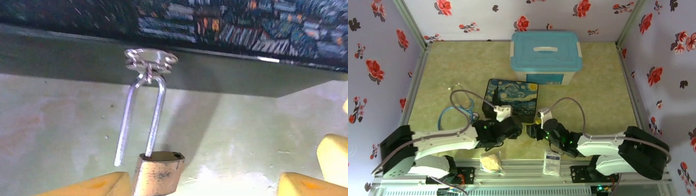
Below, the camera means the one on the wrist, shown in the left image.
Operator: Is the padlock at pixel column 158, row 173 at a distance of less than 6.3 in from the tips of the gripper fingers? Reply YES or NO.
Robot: YES
